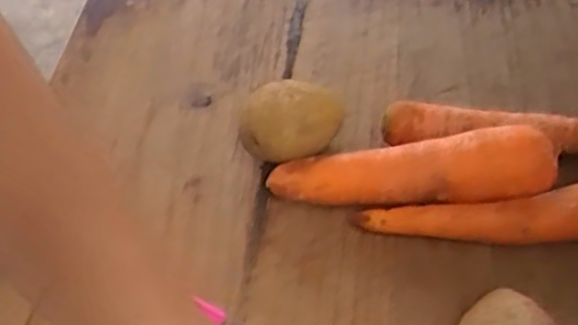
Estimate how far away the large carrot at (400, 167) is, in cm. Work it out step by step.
Edge pixels: (269, 187), (557, 156)
True size ≈ 16.8 cm
Size in the image = √((557 - 269)² + (187 - 156)²) = 290 px
Focal length ≈ 720 px
Distance = focal length · true size / size in the image = 720 · 16.8 / 290 = 41.7 cm
